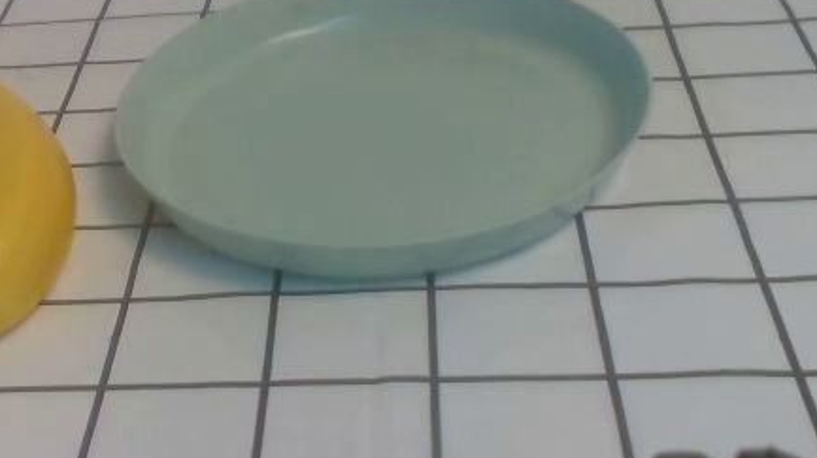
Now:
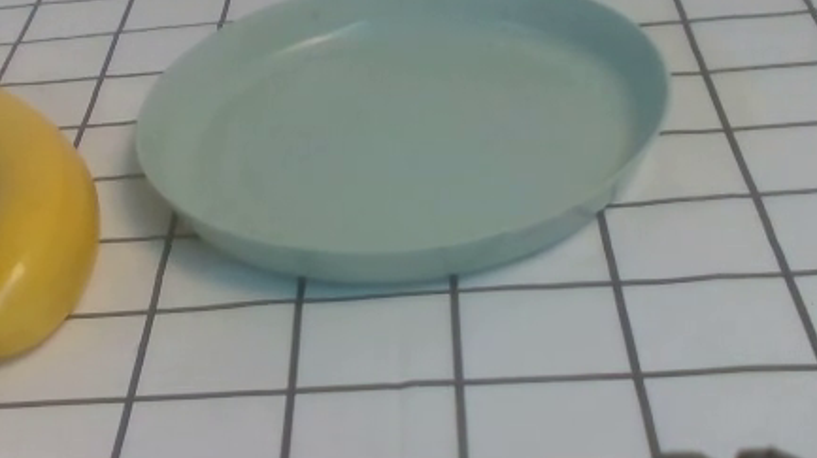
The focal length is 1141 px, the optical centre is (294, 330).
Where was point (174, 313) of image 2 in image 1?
[149, 302]
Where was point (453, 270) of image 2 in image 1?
[431, 267]
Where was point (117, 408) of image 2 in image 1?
[89, 396]
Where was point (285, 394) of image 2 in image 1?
[259, 387]
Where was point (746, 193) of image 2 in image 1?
[723, 199]
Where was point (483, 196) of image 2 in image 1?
[463, 195]
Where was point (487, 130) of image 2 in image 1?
[468, 129]
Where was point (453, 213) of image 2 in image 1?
[432, 211]
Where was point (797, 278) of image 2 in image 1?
[772, 284]
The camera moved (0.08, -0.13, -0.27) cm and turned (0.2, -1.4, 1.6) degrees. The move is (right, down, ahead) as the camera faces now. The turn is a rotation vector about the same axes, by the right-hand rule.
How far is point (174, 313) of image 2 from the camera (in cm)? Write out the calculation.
In image 1: (149, 302)
Lens distortion: small
With the camera's turn undone = (149, 302) rotated by (-0.2, 1.4, -1.6) degrees = (177, 310)
Parallax in x = 177 - 174 = 3 px, too small to triangulate
Estimated depth: about 39.9 cm
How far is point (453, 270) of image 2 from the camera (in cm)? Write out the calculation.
In image 1: (431, 267)
Lens distortion: small
With the camera's turn undone = (431, 267) rotated by (-0.2, 1.4, -1.6) degrees = (458, 267)
Parallax in x = 458 - 453 = 5 px, too small to triangulate
Estimated depth: about 38.4 cm
